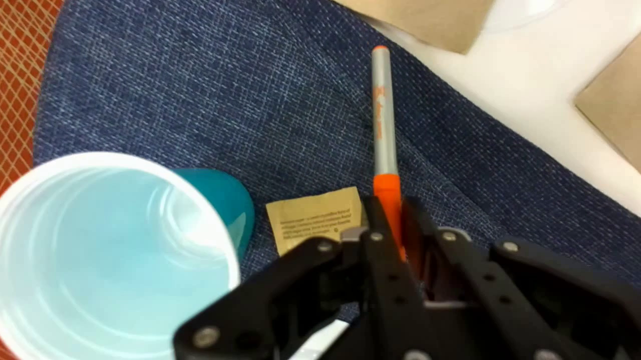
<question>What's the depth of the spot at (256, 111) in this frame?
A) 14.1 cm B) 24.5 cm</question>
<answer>B) 24.5 cm</answer>
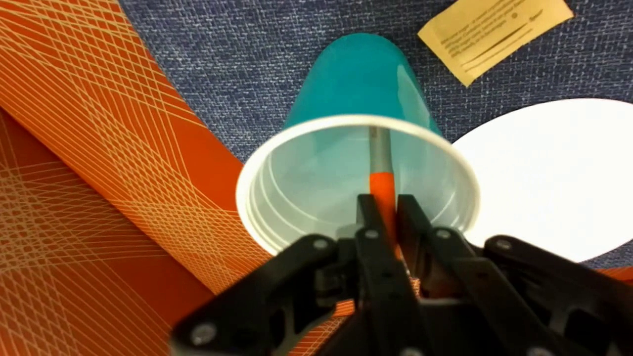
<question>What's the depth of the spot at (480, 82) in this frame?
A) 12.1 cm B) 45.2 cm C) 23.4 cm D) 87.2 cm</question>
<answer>C) 23.4 cm</answer>
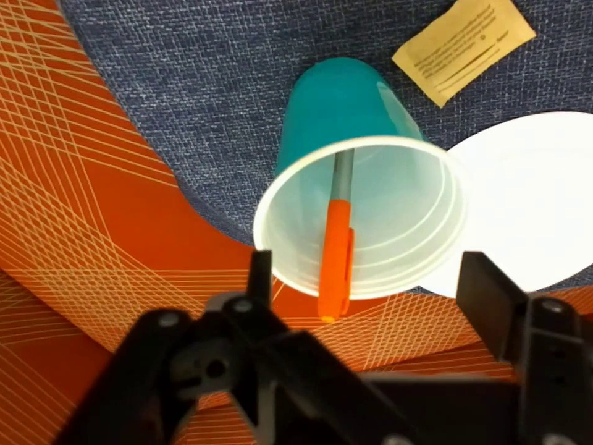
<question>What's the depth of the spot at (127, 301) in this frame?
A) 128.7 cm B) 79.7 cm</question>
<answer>B) 79.7 cm</answer>
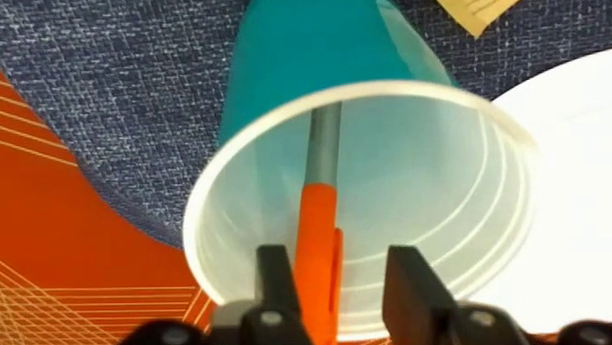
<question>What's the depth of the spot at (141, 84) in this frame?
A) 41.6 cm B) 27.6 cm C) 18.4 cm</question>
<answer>B) 27.6 cm</answer>
